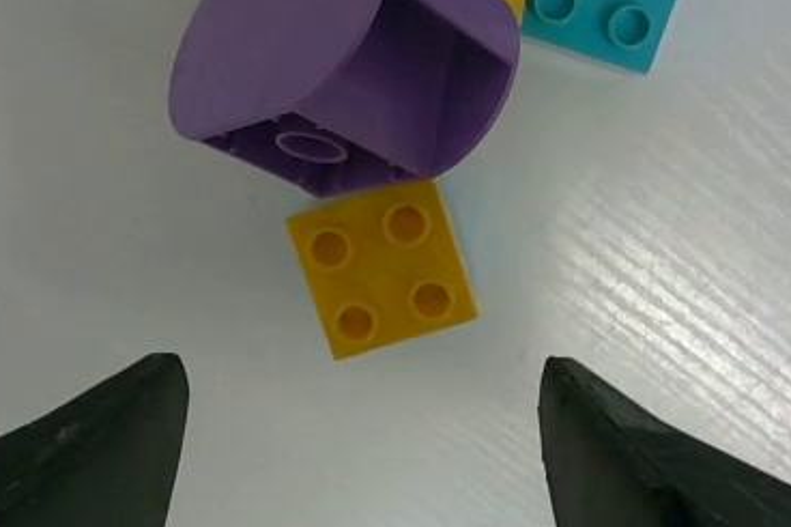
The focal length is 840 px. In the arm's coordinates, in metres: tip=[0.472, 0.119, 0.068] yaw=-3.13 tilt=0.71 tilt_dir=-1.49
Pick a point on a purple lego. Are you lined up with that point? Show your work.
Purple lego: pixel (344, 63)
Where the gripper would land if it went straight down: (368, 342)
Gap right in the image ≈ 0.001 m
Gap up in the image ≈ 0.052 m
Image right, in the arm's axes = (cos(yaw), sin(yaw)) = (cos(-3.13), sin(-3.13)) = (-1.000, -0.012)
Image up, in the arm's axes = (-sin(yaw), cos(yaw)) = (0.012, -1.000)
Move = gap right * image right + gap up * image up = 0.001 * (-1.000, -0.012) + 0.052 * (0.012, -1.000) = (0.000, -0.052) m
New position = tip + move = (0.472, 0.119) + (0.000, -0.052) = (0.472, 0.067) m
Distance to move = sqrt(0.000^2 + (-0.052)^2) = 0.052 m
Lined up (within 0.02 m)? 0.052 >= 0.02, so no
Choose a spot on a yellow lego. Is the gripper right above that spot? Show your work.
Yellow lego: pixel (377, 252)
Where the gripper would land if it went straight down: (368, 342)
Gap right in the image ≈ 0.002 m
Gap up in the image ≈ 0.019 m
Image right, in the arm's axes = (cos(yaw), sin(yaw)) = (cos(-3.13), sin(-3.13)) = (-1.000, -0.012)
Image up, in the arm's axes = (-sin(yaw), cos(yaw)) = (0.012, -1.000)
Move = gap right * image right + gap up * image up = 0.002 * (-1.000, -0.012) + 0.019 * (0.012, -1.000) = (-0.002, -0.019) m
New position = tip + move = (0.472, 0.119) + (-0.002, -0.019) = (0.470, 0.100) m
Distance to move = sqrt((-0.002)^2 + (-0.019)^2) = 0.019 m
Lined up (within 0.02 m)? 0.019 < 0.02, so yes
